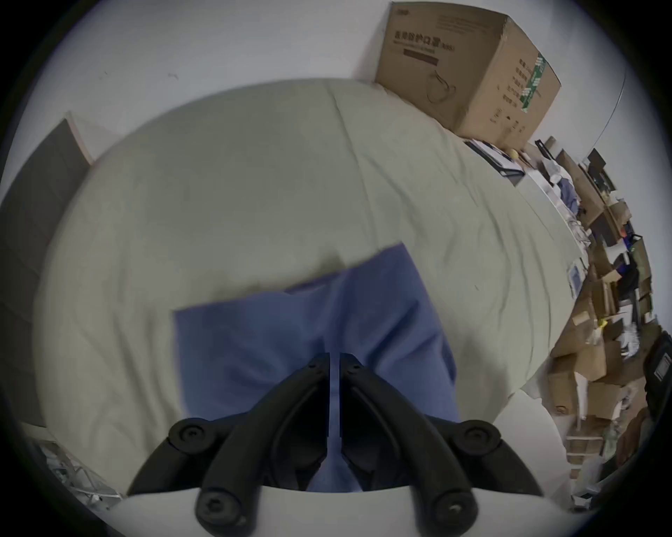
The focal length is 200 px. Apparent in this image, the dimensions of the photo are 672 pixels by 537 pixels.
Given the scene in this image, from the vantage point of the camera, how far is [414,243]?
23.2 centimetres

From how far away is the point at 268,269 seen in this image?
0.198 meters

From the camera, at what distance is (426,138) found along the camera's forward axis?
39.1cm

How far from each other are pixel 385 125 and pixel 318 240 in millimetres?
387

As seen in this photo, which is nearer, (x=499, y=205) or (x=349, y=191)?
(x=349, y=191)

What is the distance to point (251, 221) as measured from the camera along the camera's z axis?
22.3 cm

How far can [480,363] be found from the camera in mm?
175

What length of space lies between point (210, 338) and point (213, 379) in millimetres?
41

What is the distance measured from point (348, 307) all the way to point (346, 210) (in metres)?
0.126

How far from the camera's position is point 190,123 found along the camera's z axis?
377 millimetres

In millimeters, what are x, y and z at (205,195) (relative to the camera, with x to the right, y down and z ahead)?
(-193, -109, 239)

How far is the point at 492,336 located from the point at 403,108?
2.284 ft

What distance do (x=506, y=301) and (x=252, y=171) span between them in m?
0.425

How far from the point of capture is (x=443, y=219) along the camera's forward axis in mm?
260

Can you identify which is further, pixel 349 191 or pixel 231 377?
pixel 349 191

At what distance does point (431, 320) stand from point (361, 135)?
14.53 inches

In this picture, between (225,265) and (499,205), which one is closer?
(225,265)

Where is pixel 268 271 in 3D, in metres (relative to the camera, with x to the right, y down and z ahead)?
(-0.069, 0.002, 0.197)

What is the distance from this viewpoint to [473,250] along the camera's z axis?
0.243 metres

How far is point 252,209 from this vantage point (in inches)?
9.13

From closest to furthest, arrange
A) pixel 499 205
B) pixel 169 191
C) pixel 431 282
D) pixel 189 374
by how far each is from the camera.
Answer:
pixel 189 374 < pixel 431 282 < pixel 169 191 < pixel 499 205

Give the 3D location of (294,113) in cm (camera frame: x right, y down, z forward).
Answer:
(-10.3, -38.5, 38.5)

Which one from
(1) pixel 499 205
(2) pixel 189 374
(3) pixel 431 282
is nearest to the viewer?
(2) pixel 189 374
